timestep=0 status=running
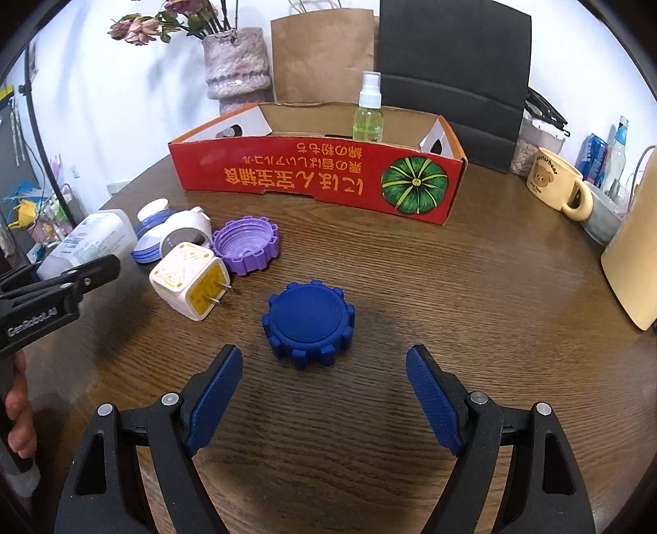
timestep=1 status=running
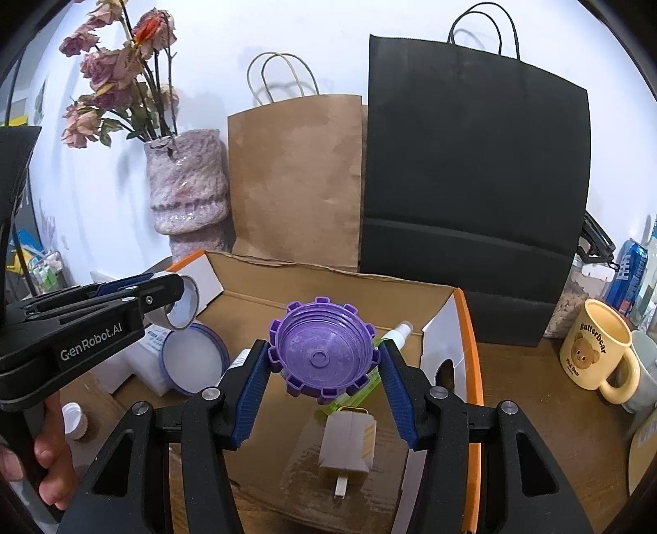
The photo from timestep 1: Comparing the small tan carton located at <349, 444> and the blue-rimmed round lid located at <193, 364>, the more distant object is the blue-rimmed round lid.
